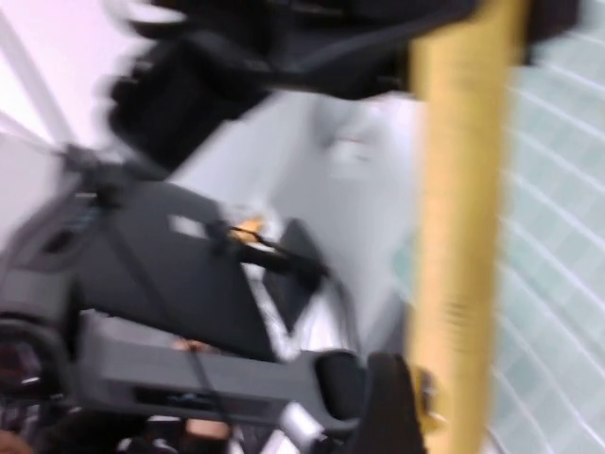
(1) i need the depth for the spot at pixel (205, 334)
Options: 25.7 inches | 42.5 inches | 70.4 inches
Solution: 25.7 inches
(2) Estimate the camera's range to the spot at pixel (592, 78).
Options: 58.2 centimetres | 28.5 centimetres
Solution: 58.2 centimetres
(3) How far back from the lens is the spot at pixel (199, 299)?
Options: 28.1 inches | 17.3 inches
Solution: 28.1 inches
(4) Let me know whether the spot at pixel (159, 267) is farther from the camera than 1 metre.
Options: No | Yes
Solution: No
